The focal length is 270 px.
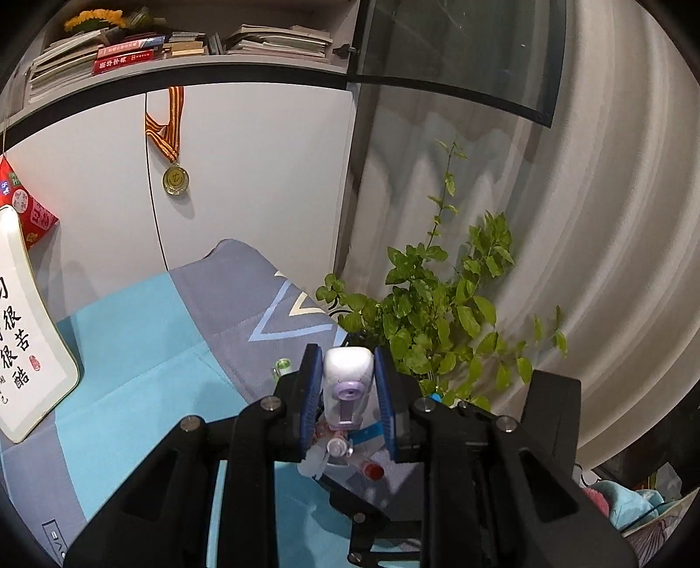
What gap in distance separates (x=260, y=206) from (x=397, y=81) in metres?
0.453

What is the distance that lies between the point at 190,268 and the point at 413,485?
1.418ft

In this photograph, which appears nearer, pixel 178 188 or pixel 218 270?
pixel 218 270

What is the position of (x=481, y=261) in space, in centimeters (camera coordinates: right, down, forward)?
(29.5, -5.4, 55.6)

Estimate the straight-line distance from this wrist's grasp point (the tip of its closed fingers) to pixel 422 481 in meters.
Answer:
0.175

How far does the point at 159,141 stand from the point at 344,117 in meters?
0.466

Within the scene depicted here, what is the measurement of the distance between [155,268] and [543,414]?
0.685m

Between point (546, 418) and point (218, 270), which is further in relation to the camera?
point (218, 270)

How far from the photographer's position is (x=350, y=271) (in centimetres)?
102.4

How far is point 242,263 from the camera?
0.421 meters

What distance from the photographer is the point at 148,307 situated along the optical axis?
0.305 m

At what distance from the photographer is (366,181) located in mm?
806

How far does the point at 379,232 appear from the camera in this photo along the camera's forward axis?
0.872 m

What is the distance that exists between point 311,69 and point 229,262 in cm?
50.9

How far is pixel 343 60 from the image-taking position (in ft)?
1.771

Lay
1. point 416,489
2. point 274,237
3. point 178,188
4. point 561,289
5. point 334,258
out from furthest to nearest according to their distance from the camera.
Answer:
point 334,258
point 274,237
point 561,289
point 178,188
point 416,489

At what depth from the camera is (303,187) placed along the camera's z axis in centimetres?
67.1

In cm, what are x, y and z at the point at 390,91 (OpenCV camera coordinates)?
(11.1, -55.1, 61.0)

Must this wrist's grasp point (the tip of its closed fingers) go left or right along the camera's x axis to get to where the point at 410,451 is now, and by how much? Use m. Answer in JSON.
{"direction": "right", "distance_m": 0.017}

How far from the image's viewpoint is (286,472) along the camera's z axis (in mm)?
191

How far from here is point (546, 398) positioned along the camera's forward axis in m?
0.083

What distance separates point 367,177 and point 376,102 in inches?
9.61

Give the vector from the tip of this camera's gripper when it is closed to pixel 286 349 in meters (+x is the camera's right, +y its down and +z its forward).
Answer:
(-0.075, 0.040, 0.172)

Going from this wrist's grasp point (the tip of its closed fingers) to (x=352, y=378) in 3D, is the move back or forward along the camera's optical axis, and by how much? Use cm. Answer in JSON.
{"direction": "back", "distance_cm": 2.0}

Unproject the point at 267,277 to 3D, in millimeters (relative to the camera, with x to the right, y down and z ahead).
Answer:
(-129, -12, 398)

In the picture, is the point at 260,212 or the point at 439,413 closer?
the point at 439,413

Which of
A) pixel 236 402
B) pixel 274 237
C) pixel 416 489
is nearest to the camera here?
pixel 416 489
